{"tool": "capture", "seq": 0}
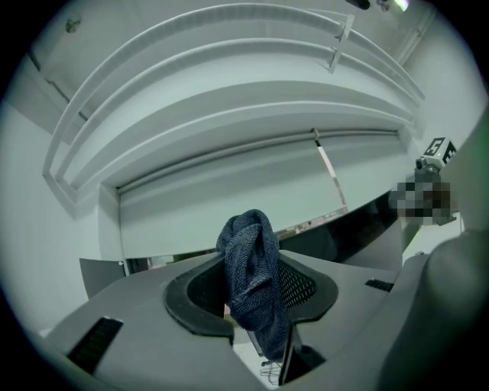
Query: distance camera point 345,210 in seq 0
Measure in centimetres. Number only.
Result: 65.9
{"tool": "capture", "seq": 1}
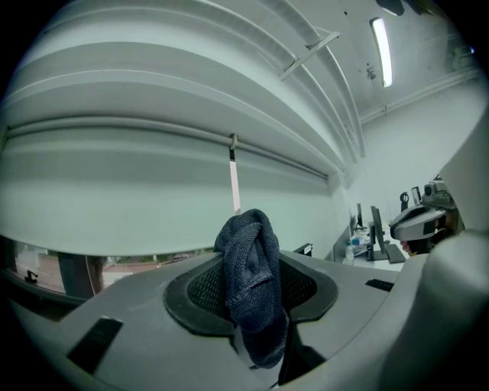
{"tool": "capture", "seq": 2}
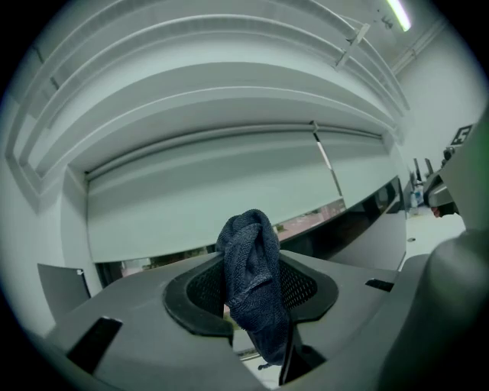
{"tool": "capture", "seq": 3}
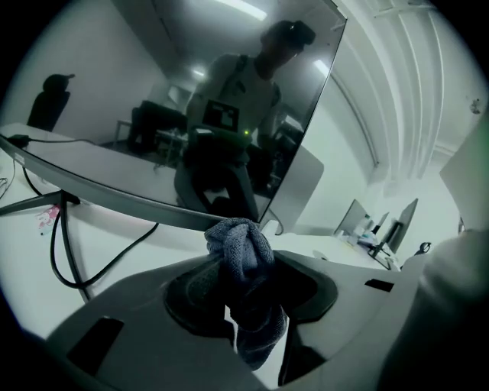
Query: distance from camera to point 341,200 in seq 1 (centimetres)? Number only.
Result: 156.2
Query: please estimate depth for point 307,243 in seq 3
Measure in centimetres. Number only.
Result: 40.8
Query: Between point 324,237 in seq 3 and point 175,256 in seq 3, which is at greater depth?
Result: point 324,237 in seq 3
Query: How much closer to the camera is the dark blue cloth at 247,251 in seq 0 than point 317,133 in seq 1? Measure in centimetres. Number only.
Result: 91.6
